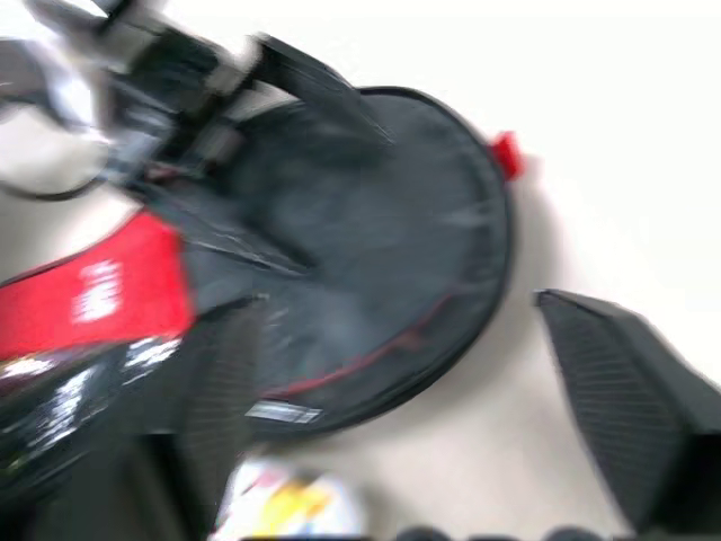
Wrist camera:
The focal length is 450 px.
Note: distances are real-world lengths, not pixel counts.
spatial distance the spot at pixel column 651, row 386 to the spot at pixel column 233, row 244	15.8cm
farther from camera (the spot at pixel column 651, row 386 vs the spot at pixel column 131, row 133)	The spot at pixel column 131, row 133
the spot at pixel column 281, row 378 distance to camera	18.7cm
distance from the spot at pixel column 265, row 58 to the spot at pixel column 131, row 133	6.8cm
